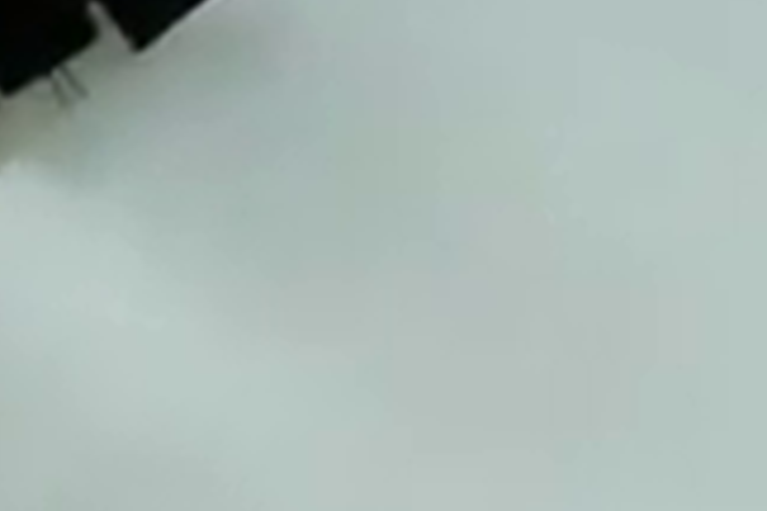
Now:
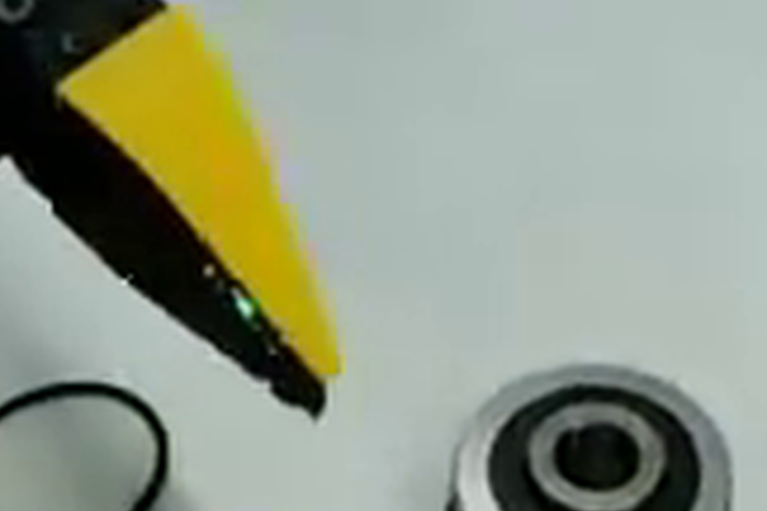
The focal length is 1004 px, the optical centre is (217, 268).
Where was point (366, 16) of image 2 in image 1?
[415, 240]
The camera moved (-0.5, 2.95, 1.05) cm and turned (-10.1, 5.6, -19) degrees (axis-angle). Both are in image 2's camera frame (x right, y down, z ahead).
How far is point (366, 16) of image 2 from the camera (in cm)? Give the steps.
Same point in image 1: (415, 240)
Lens distortion: too large to triangulate
Depth by eye: about 28.7 cm
